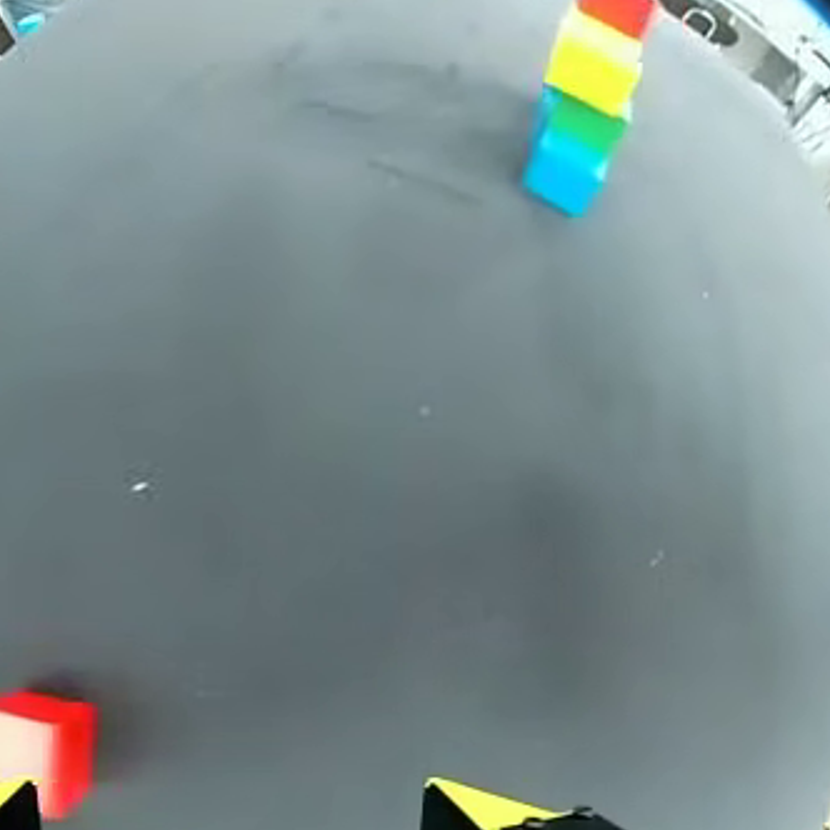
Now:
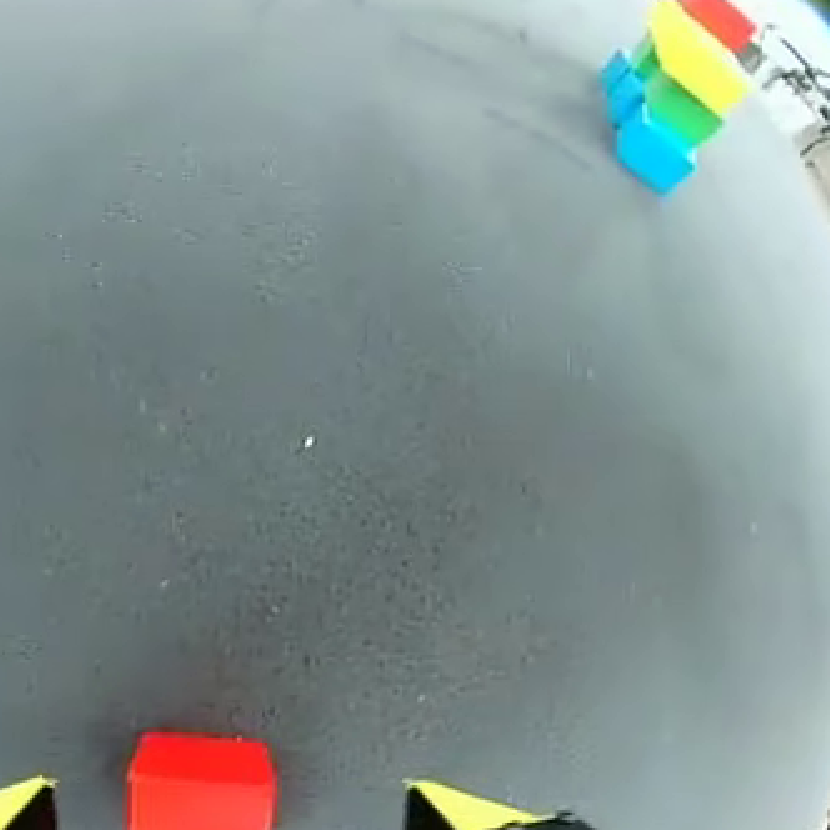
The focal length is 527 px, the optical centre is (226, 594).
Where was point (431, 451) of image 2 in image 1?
[241, 488]
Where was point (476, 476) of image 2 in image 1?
[282, 508]
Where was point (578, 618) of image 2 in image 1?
[389, 638]
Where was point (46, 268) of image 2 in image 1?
out of view
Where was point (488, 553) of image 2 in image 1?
[288, 574]
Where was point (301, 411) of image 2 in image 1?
[139, 461]
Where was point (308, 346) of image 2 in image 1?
[151, 409]
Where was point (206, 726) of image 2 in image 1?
[57, 690]
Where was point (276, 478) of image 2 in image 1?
[115, 512]
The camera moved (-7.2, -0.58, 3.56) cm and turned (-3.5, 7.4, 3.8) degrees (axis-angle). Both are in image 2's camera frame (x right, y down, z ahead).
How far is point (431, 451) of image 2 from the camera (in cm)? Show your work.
In image 1: (241, 488)
Lens distortion: too large to triangulate
Depth ≈ 12.6 cm
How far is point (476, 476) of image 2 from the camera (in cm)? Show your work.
In image 1: (282, 508)
Lens distortion: too large to triangulate
Depth ≈ 12.6 cm
